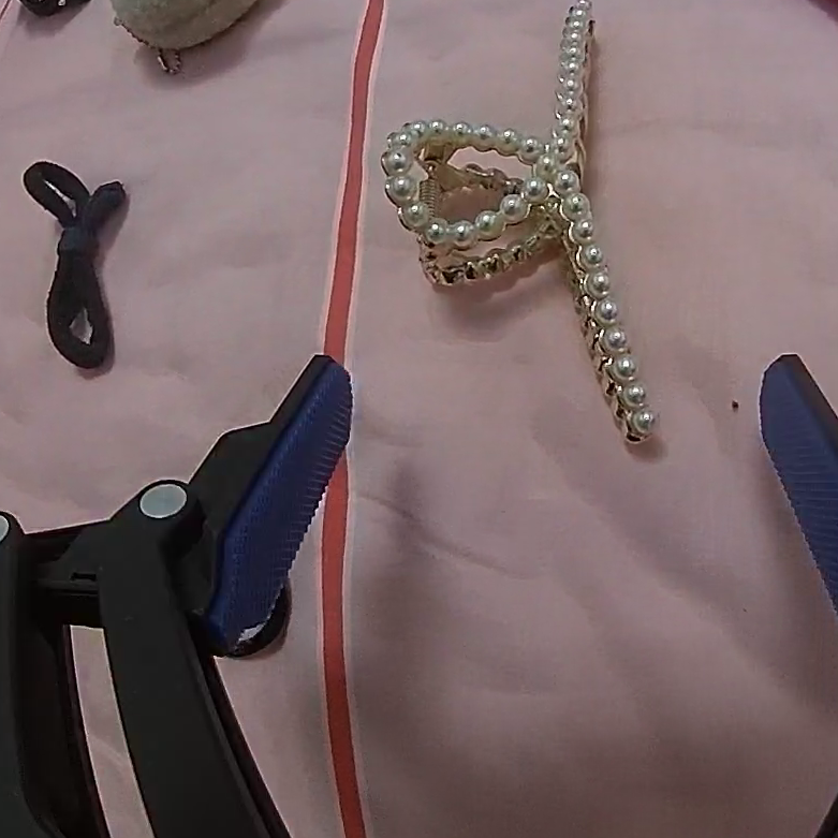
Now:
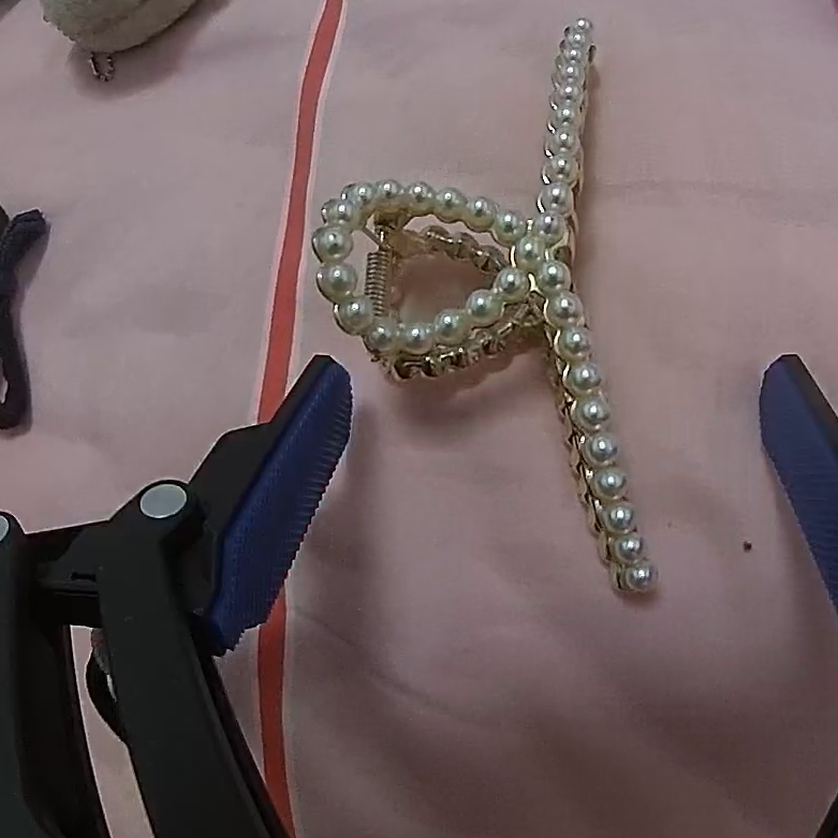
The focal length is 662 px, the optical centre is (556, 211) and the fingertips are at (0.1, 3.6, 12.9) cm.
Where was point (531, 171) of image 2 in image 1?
[548, 120]
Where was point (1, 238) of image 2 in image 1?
[85, 207]
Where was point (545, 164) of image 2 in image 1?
[557, 104]
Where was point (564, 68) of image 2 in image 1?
[569, 35]
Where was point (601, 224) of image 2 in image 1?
[605, 158]
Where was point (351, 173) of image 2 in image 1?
[406, 118]
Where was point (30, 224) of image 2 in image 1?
[112, 194]
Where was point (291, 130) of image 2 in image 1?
[347, 103]
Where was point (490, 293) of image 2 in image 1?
[519, 196]
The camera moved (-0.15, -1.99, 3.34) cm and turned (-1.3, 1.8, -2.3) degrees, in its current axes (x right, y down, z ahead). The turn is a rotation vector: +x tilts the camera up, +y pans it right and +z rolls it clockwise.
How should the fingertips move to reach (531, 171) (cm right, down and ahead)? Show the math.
Match in image 1: (548, 120)
Lens distortion: small
With the camera's turn undone = (548, 120) rotated by (1.3, -1.8, 2.3) degrees = (531, 104)
Shift in y = 104 - 171 = -67 px
Pixels from centre = 104 - 211 = -107 px
Depth = (focal length * move down - pixels from centre * move ahead) / shift = (662 * (-1.99) - (-107) * 3.34) / (-67) = (-1317.38 - (-357.38)) / (-67) = -960 / (-67) = 14.3 cm
Right of the camera = (x - centre x) * depth / focal length = (531 - 556) * 14.3 / 662 = -0.5 cm
Down from the camera = (y - centre y) * depth / focal length = (171 - 211) * 14.3 / 662 = -0.9 cm
From the fingertips = (right, down, depth) - fingertips = (-0.5, -0.9, 14.3) - (0.1, 3.6, 12.9) = (-0.6, -4.5, 1.4) cm
Between the fingers? no
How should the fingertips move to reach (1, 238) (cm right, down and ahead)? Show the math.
Match in image 1: (85, 207)
Lens distortion: too large to triangulate
Depth by eye ≈ 13.9 cm
Right of the camera ≈ -15.8 cm
Down from the camera ≈ 0.8 cm
From the fingertips = (right, down, depth) - fingertips = (-15.8, 0.8, 13.9) - (0.1, 3.6, 12.9) = (-15.9, -2.8, 1.0) cm
Between the fingers? no
